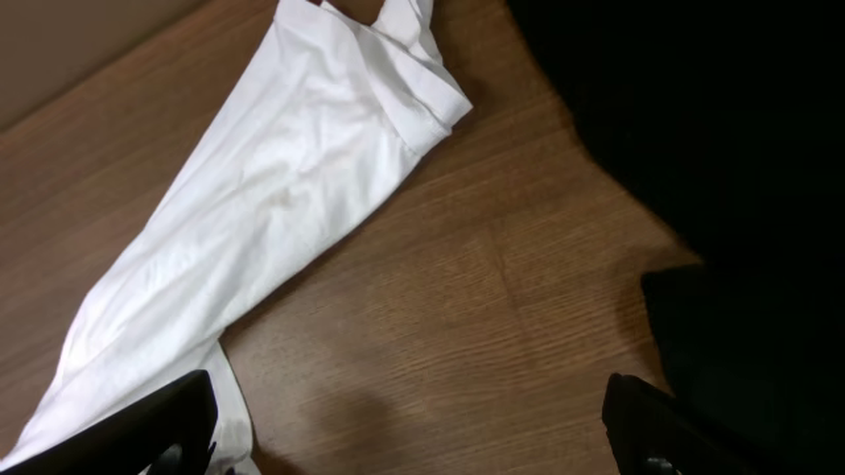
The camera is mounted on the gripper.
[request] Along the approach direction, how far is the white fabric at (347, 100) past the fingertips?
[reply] ~24.9 centimetres.
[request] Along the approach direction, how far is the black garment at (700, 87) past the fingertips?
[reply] ~19.9 centimetres.
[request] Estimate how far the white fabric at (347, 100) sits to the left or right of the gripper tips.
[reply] 5.2 centimetres left.
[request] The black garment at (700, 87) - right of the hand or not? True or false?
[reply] True.
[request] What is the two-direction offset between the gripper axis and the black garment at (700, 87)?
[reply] 16.9 centimetres right, 4.7 centimetres up.
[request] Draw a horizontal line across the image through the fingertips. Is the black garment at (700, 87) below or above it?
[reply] Above.
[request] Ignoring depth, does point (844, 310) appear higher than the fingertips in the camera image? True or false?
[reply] True.
